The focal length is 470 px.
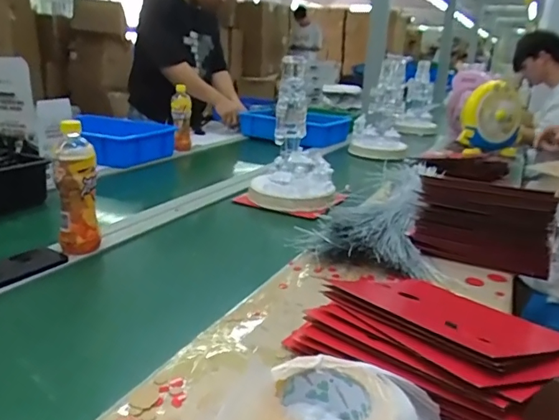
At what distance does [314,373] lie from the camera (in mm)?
439

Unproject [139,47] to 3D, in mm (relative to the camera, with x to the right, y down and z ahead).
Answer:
(-636, -734, 2133)

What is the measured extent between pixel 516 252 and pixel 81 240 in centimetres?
72.5

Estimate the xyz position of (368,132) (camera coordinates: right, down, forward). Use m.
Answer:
(0.333, -0.291, 1.767)

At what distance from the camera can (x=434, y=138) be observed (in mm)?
2380

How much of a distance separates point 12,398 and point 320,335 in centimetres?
37.4

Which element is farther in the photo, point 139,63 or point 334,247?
point 139,63

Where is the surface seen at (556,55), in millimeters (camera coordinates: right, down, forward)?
(1223, -679, 2078)

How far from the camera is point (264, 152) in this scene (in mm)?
1920

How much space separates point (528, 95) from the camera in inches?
101.70

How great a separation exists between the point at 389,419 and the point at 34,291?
515 mm

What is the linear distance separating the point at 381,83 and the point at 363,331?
1.523 meters

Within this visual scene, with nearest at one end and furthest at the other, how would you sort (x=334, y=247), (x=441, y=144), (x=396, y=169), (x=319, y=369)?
(x=319, y=369), (x=334, y=247), (x=396, y=169), (x=441, y=144)

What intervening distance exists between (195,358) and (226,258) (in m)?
0.558

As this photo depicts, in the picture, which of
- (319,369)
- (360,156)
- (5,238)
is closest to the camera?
(319,369)

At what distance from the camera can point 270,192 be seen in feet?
3.616

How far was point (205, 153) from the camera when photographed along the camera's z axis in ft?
5.936

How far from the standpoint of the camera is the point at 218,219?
3.463ft

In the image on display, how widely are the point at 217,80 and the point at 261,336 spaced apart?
1.894 m

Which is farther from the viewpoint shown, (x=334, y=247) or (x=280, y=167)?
(x=280, y=167)

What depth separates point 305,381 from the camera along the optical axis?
0.444 meters

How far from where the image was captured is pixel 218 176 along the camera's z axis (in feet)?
6.240

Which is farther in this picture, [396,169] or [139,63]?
[139,63]
